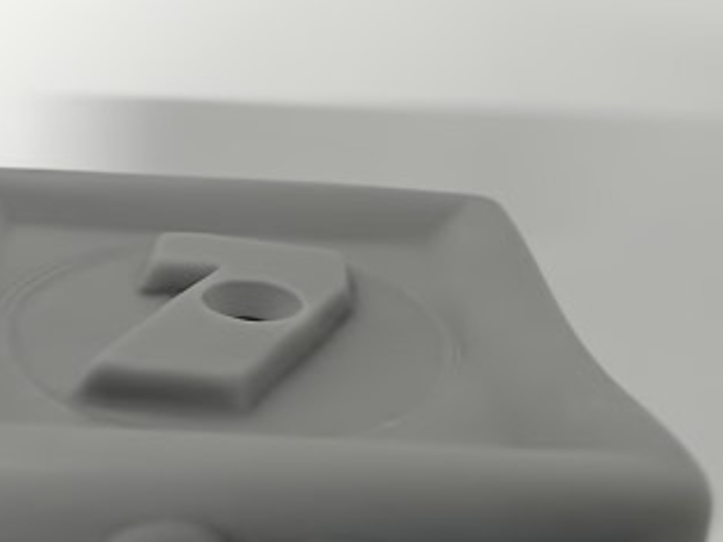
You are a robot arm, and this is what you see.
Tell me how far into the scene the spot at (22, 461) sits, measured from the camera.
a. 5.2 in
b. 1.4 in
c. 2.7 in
c. 2.7 in

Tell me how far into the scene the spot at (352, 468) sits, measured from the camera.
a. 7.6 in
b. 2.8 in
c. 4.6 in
b. 2.8 in

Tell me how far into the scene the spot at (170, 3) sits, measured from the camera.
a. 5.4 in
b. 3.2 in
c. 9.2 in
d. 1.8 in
a. 5.4 in

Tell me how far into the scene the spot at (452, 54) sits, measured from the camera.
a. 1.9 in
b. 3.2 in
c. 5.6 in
c. 5.6 in

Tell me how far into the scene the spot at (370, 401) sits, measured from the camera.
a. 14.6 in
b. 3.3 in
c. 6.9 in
b. 3.3 in

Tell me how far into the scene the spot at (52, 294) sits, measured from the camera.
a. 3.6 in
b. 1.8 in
a. 3.6 in

